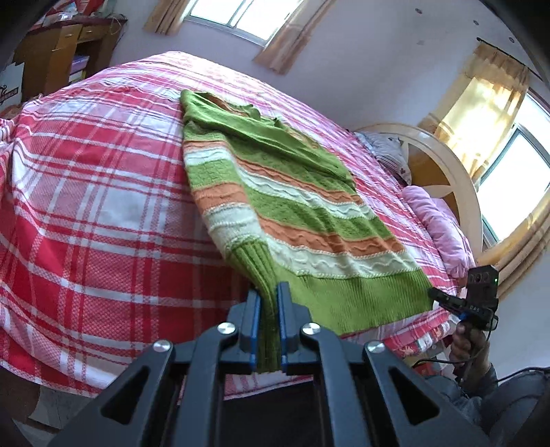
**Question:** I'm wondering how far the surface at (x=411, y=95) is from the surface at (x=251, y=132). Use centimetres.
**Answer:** Approx. 217.6 centimetres

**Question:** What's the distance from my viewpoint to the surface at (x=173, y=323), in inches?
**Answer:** Approx. 5.9 inches

